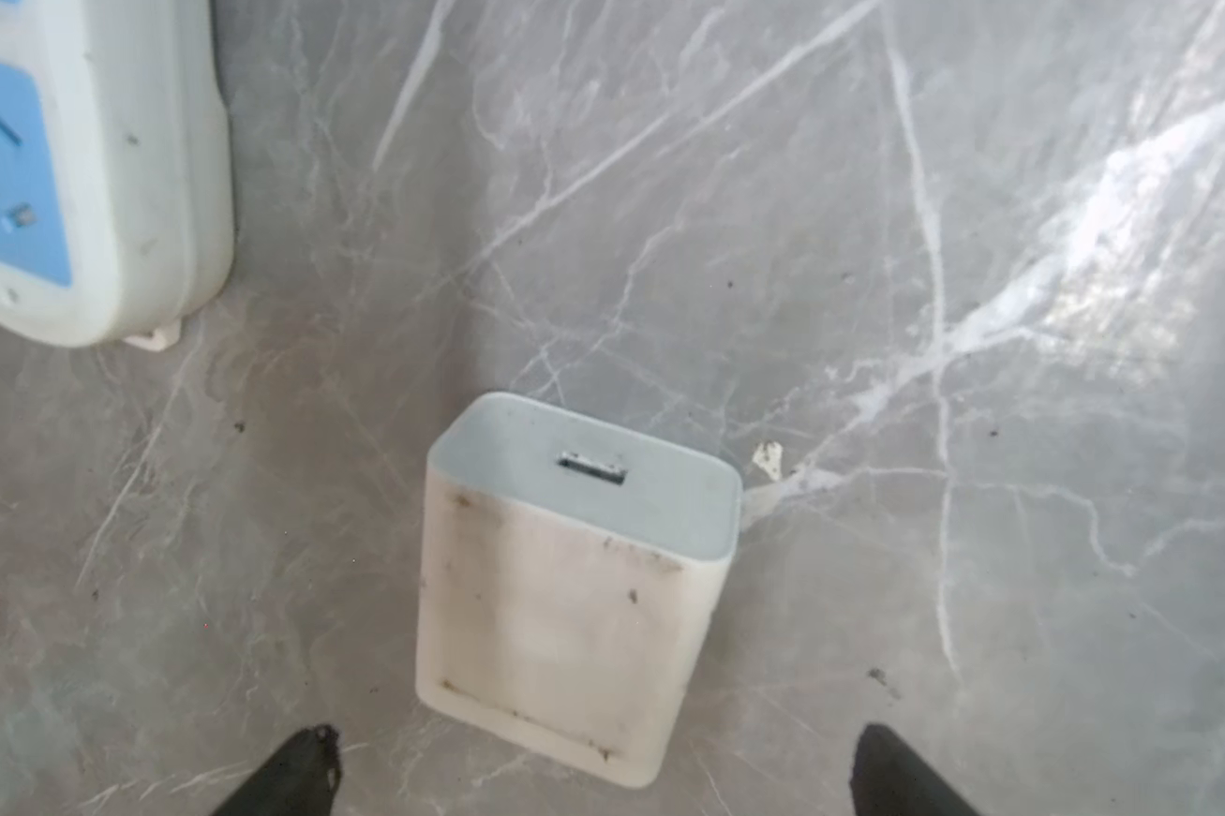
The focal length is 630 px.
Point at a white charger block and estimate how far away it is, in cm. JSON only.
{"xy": [580, 526], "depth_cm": 10.0}
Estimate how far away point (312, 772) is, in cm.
8.4
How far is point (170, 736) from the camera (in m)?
0.229
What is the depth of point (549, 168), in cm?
11.0
